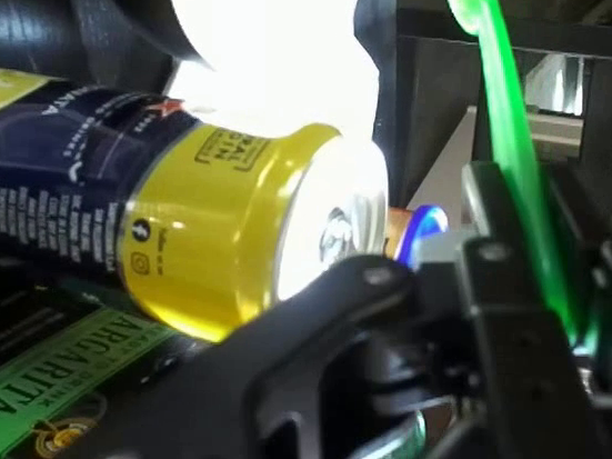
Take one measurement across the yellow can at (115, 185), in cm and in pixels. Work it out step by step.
True size: about 4.8 cm
Endpoints: (98, 282), (133, 93)
Size in pixels = sqrt((133 - 98)^2 + (282 - 93)^2) = 192 px
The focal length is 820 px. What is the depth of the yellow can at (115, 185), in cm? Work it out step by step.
Depth = focal length * true size / size in pixels = 820 * 4.8 / 192 = 20.5 cm
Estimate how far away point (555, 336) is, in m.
0.10
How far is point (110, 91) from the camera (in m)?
0.22
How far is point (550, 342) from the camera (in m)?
0.10
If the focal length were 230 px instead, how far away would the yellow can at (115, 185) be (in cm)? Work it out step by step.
Depth = focal length * true size / size in pixels = 230 * 4.8 / 192 = 5.8 cm
